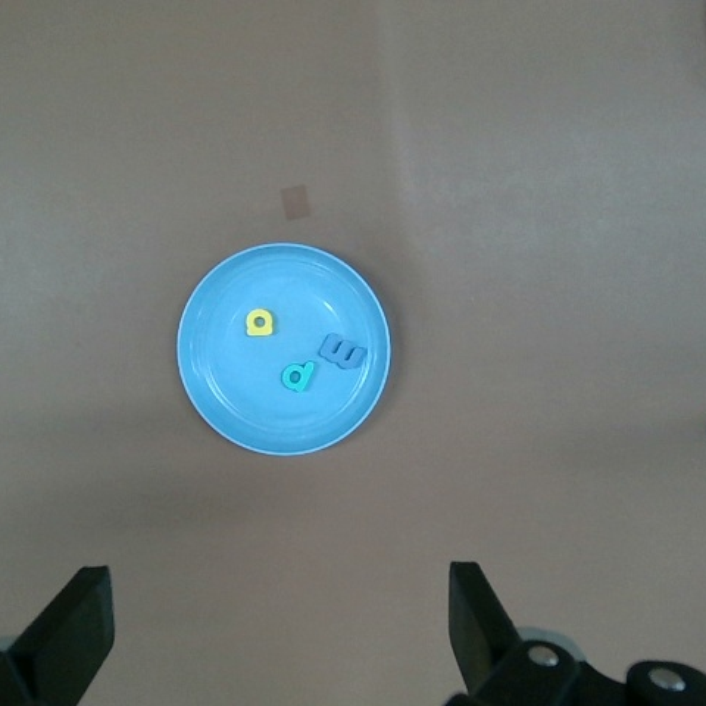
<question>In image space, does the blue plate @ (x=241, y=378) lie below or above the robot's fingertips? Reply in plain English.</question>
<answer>In the frame, the blue plate @ (x=241, y=378) is above the robot's fingertips.</answer>
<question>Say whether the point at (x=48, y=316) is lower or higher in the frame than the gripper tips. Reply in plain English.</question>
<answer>The point at (x=48, y=316) is higher in the frame.</answer>
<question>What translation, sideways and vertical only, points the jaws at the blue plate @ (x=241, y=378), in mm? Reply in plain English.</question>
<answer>Before approaching the blue plate, the arm must first move 65 mm left and 9 mm up.</answer>
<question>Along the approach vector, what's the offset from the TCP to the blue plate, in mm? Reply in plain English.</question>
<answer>Depth-wise, along the approach, the blue plate lies in front of the fingers by 390 mm.</answer>
